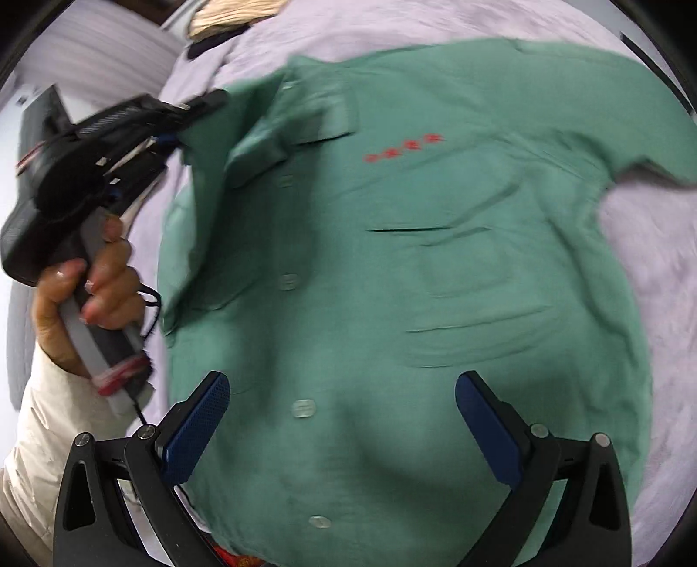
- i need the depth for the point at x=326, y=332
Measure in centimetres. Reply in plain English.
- The distance from the camera to the point at x=326, y=332 comes out to 21.6 cm.
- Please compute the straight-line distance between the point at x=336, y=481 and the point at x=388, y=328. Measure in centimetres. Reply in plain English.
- The 3D distance between the point at x=336, y=481 and the point at x=388, y=328 comes to 12.8 cm.
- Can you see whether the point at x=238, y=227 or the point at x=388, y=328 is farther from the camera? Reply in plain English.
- Of the point at x=238, y=227 and the point at x=388, y=328, the one with the larger depth is the point at x=238, y=227.
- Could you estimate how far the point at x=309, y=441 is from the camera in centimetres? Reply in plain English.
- From the viewpoint of this photo, the point at x=309, y=441 is 19.6 cm away.
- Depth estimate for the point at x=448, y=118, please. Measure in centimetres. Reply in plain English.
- The point at x=448, y=118 lies at roughly 18.9 cm from the camera.
